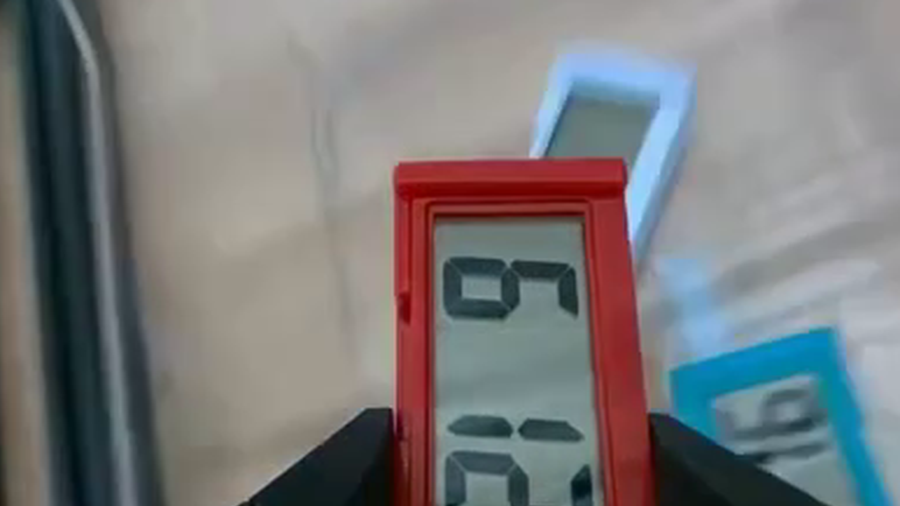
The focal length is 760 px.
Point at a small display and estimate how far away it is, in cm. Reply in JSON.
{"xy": [516, 455], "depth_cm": 10.2}
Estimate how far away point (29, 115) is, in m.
0.256
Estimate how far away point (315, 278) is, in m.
0.225
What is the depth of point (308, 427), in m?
0.214
